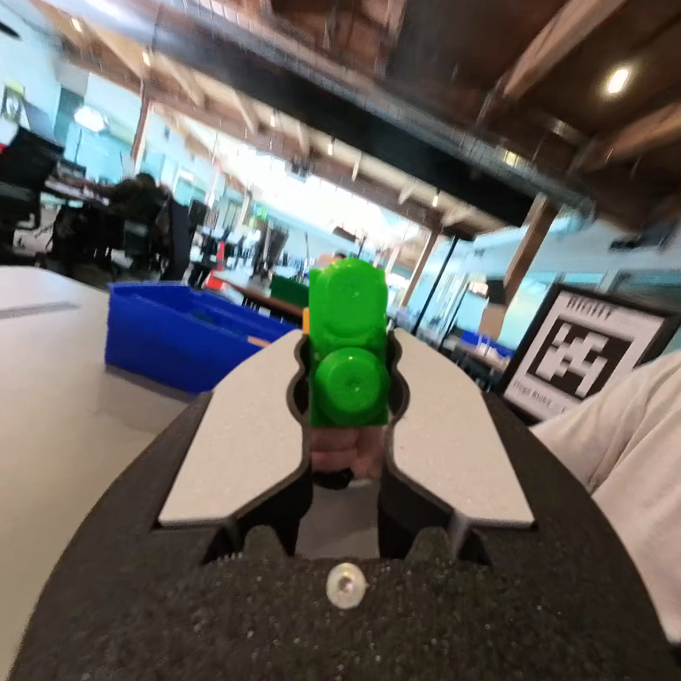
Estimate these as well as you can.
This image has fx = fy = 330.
[INFO] measured depth of pixel (649,463) (centimetres): 34.8
[INFO] lens-to-pixel (236,496) distance (centimetres): 6.5
[INFO] camera-to-pixel (60,380) distance (centimetres): 37.0
[INFO] d(pixel (568,129), pixel (649,463)) (centimetres): 444.9
[INFO] depth order pixel (82,196) vs pixel (549,140) - farther: pixel (549,140)
[INFO] real distance pixel (60,380) to pixel (82,196) (centimetres): 362.1
[INFO] farther one between pixel (568,129) and pixel (601,515): pixel (568,129)
